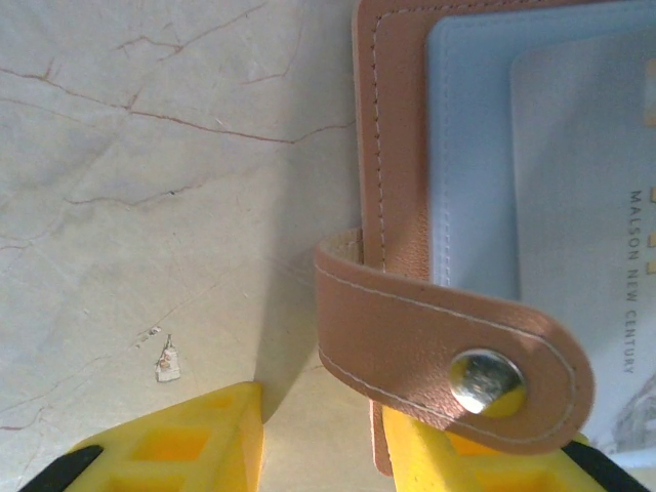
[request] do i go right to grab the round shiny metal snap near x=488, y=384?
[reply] Yes.
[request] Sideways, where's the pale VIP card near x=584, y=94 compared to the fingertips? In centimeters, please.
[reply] 4.3 centimeters to the right, approximately.
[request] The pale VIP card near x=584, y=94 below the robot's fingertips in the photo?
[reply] No.
